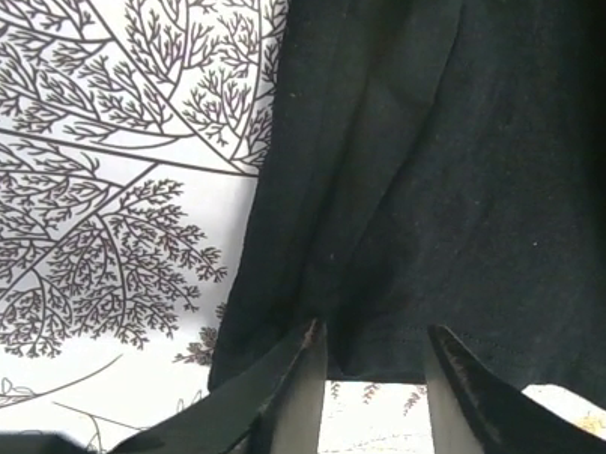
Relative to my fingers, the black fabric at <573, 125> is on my right.
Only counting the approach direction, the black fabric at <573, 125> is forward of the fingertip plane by 0.036 m.
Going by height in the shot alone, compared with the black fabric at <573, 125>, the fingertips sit lower.
